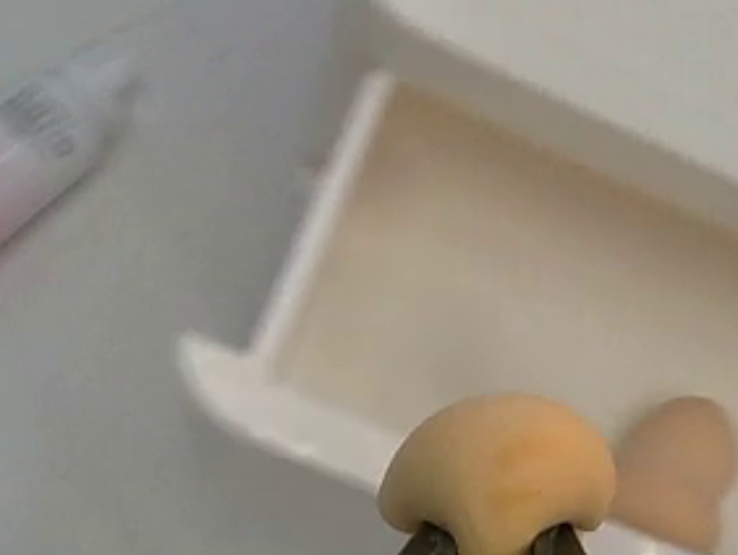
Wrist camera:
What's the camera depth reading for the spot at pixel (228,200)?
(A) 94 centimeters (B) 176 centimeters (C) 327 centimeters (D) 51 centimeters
D
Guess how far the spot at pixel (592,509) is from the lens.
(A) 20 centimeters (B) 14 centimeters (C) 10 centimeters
B
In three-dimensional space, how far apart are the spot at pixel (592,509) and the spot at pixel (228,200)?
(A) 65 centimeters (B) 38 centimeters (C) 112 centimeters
B
